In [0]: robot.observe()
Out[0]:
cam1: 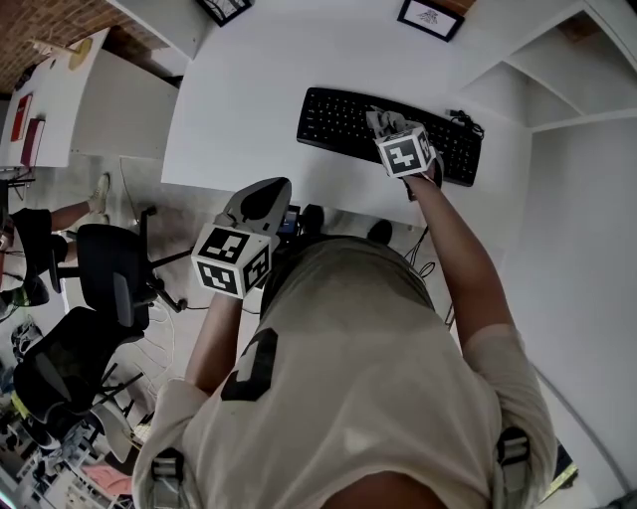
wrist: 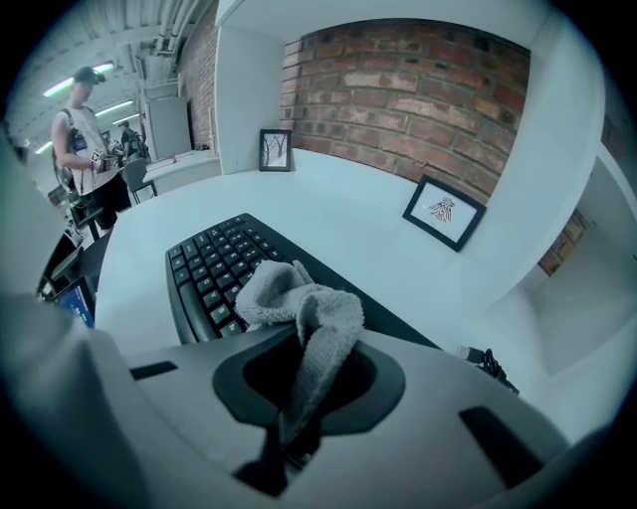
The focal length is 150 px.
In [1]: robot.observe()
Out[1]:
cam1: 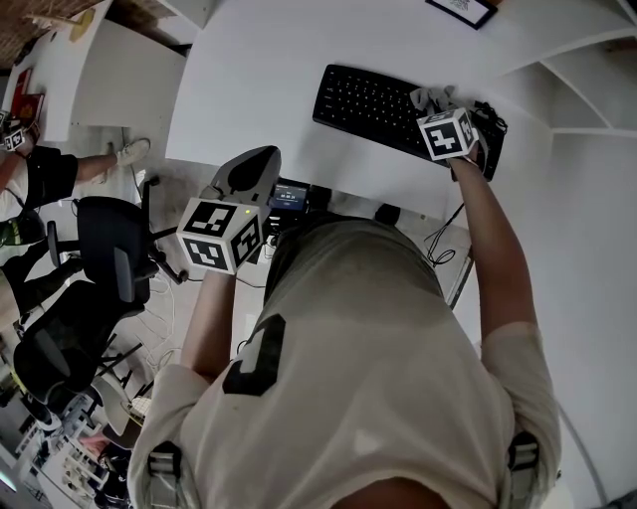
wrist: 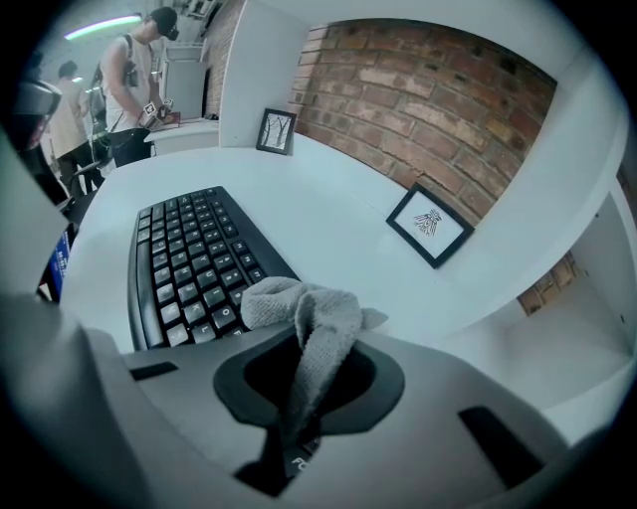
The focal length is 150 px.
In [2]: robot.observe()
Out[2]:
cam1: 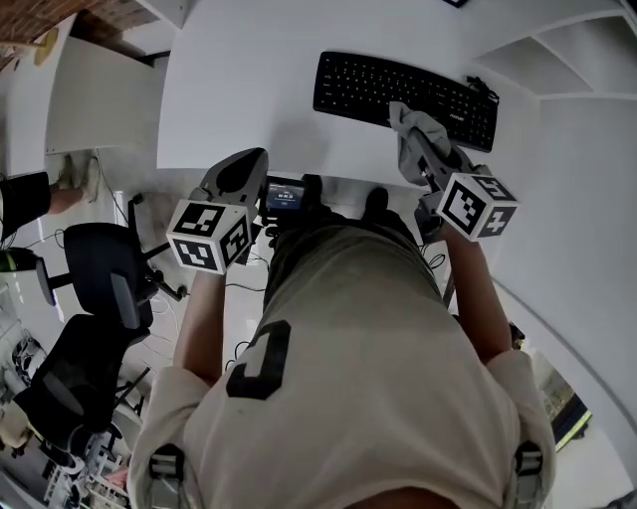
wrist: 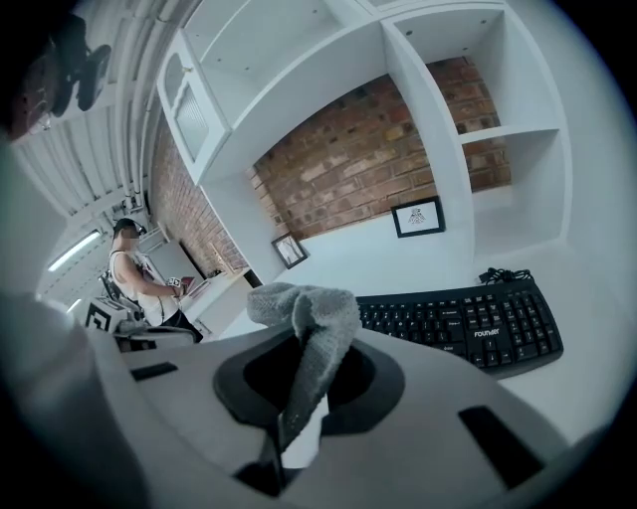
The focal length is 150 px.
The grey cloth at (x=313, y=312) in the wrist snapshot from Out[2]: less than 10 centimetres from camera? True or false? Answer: true
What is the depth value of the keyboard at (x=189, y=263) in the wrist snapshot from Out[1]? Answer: approximately 12.0 centimetres
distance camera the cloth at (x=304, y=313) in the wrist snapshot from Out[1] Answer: approximately 8.5 centimetres
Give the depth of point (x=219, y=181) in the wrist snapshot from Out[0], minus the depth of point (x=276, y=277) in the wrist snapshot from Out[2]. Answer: -29.7 centimetres
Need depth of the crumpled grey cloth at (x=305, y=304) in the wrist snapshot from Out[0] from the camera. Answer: approximately 8.3 centimetres
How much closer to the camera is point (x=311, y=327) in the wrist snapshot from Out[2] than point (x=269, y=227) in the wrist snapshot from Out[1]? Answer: 12.4 centimetres
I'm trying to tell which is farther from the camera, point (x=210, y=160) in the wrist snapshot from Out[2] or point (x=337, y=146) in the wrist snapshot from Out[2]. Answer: point (x=337, y=146) in the wrist snapshot from Out[2]
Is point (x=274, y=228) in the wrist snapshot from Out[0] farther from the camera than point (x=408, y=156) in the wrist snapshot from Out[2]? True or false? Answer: false
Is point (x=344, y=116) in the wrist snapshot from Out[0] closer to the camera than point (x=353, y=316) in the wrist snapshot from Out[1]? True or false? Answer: false
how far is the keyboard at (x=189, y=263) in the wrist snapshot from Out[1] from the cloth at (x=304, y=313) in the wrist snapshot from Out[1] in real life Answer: approximately 12.3 centimetres
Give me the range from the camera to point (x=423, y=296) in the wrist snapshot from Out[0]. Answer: approximately 16.6 centimetres
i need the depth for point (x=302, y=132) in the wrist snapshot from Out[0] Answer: approximately 52.1 centimetres
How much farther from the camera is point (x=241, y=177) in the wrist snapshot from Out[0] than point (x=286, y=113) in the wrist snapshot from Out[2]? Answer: 8.5 centimetres
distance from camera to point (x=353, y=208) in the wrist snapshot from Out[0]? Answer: approximately 32.5 centimetres
